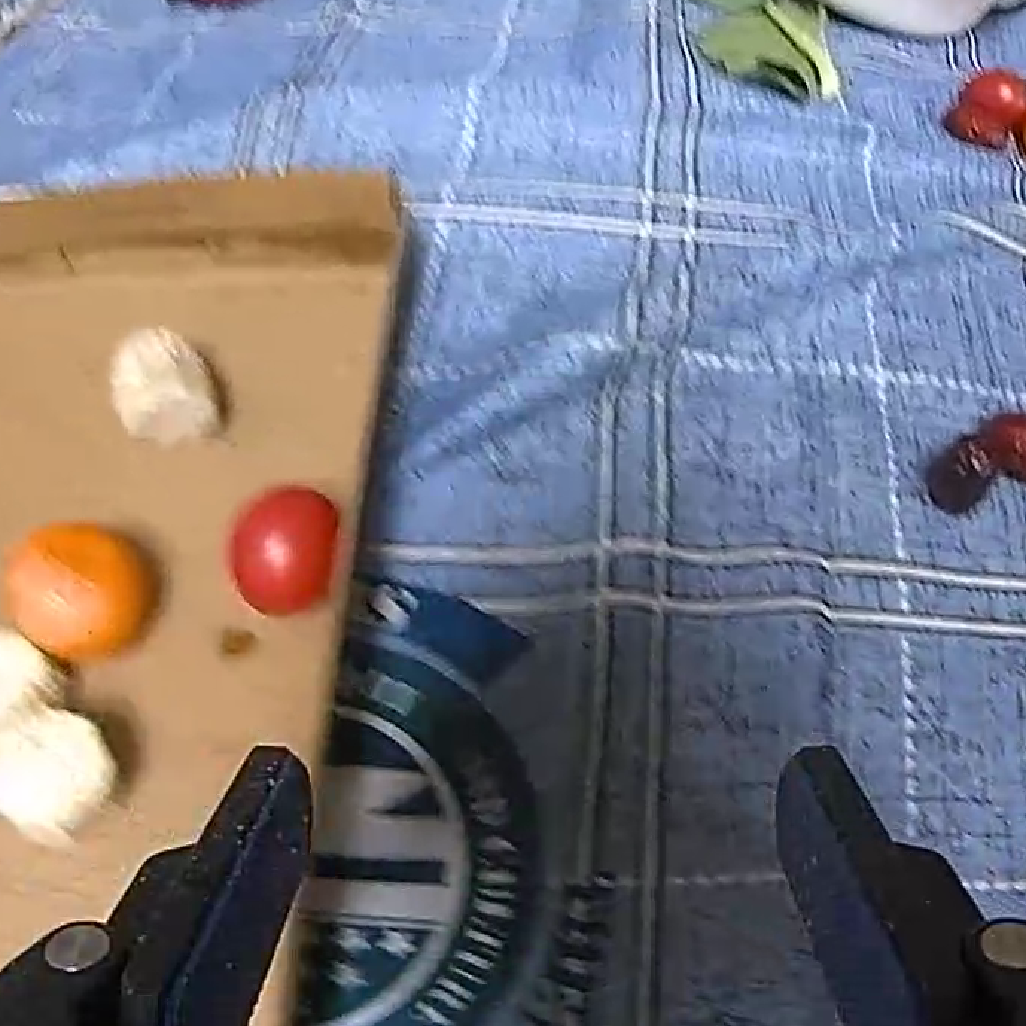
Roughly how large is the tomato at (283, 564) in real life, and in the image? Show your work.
Physical span ≈ 3.2 cm
Endpoints: (283, 486), (283, 617)
Span in pixels = 617 − 486 = 131 px
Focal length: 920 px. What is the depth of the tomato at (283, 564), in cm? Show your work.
Depth = focal length × physical span ÷ span in pixels = 920 × 3.2 ÷ 131 = 22.5 cm
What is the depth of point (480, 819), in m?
0.205
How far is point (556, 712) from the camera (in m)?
0.220
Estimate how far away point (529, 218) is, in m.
0.310
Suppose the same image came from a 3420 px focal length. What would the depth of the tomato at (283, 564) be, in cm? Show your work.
Depth = focal length × physical span ÷ span in pixels = 3420 × 3.2 ÷ 131 = 83.5 cm
